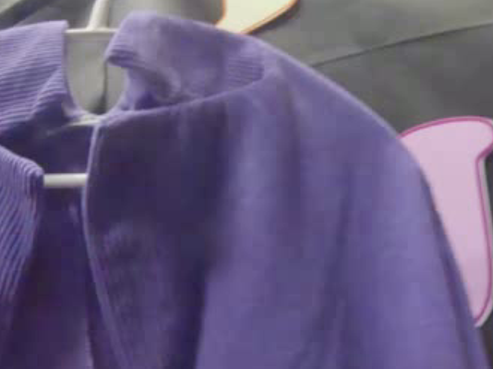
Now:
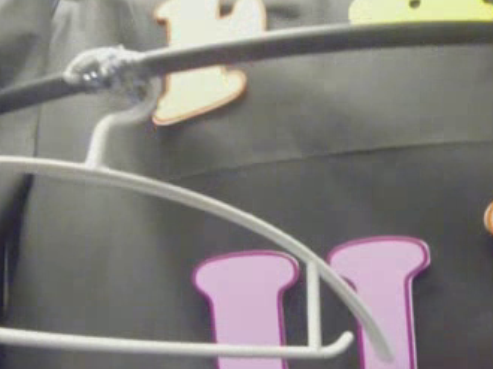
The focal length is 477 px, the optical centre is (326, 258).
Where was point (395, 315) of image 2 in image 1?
[467, 200]
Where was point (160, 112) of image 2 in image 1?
[223, 27]
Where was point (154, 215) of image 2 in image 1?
hidden
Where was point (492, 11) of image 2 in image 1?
out of view
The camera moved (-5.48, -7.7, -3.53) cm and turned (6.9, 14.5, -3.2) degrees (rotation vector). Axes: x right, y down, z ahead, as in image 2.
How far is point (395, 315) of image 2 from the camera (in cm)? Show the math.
Same point in image 1: (467, 200)
Lens distortion: too large to triangulate
Depth by eye ≈ 54.5 cm
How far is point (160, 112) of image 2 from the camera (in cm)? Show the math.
Same point in image 1: (223, 27)
Lens distortion: too large to triangulate
Depth by eye ≈ 69.5 cm
